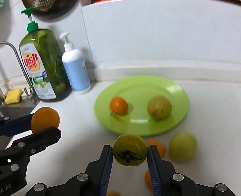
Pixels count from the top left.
Distance from the yellow-green fruit at column 130, row 149 to the spot at column 122, row 9 (millimetres)? A rough figure will do. Just the number.
=> 373
Could you estimate how far the yellow-green fruit at column 130, row 149 is from the camera (millimetres)? A rough figure will do. Just the number.
=> 112
Please estimate how far the spot at column 68, row 60 lies from the spot at column 201, row 162. Measure in millimetres. A rough figure will do. Just the number.
=> 386
